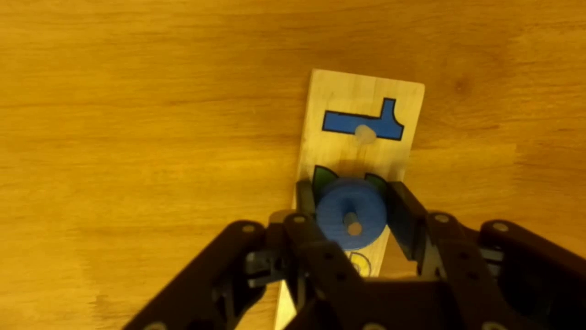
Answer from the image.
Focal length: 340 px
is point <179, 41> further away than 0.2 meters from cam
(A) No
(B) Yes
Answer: (A) No
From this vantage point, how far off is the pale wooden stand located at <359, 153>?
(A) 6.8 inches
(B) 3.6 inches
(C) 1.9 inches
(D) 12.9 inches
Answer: (A) 6.8 inches
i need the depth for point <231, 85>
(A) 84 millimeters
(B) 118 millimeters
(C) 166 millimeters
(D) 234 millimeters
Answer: (C) 166 millimeters
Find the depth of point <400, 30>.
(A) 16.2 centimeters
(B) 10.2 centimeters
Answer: (A) 16.2 centimeters
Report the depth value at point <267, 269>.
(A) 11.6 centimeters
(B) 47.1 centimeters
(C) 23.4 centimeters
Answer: (A) 11.6 centimeters
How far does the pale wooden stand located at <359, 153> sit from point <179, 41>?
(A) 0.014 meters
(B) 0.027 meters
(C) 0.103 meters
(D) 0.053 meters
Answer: (C) 0.103 meters
